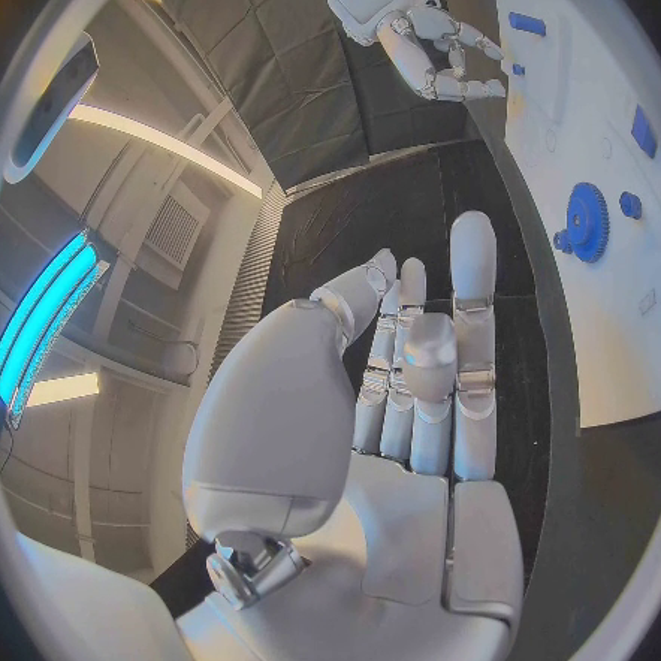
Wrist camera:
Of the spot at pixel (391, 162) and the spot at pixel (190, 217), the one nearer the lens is the spot at pixel (391, 162).
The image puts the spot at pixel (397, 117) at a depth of 780 mm.
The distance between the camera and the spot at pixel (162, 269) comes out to 1388 mm.
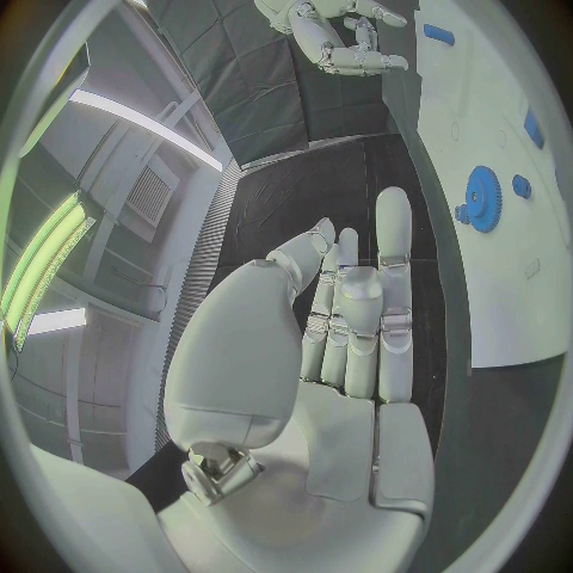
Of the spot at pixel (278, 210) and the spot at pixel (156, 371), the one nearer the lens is the spot at pixel (278, 210).
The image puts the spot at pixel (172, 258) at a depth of 1451 mm.
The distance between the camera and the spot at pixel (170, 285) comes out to 1404 mm.
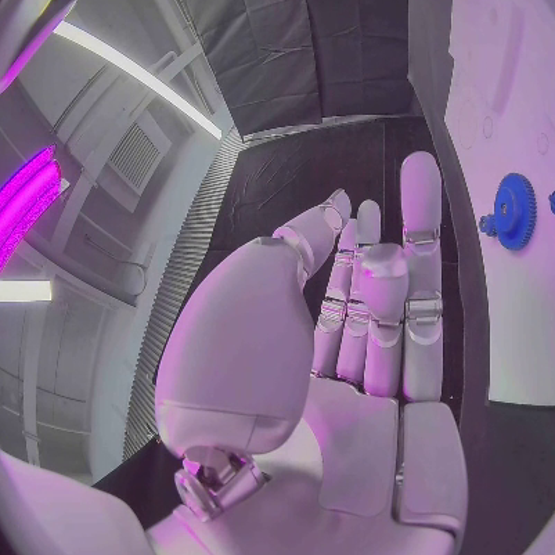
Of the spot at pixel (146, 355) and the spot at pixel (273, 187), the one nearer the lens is the spot at pixel (273, 187).
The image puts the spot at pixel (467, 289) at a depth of 178 mm.
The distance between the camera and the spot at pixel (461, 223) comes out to 184 mm.
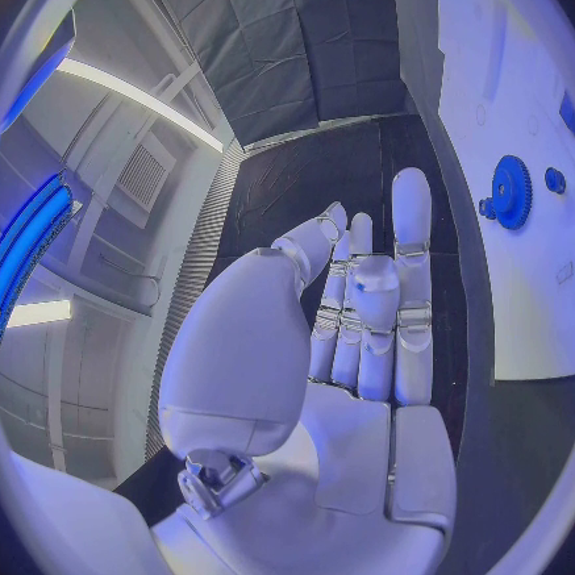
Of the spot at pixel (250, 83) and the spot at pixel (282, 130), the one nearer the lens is the spot at pixel (250, 83).
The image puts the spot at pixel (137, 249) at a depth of 1375 mm.
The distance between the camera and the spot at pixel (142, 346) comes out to 1339 mm.
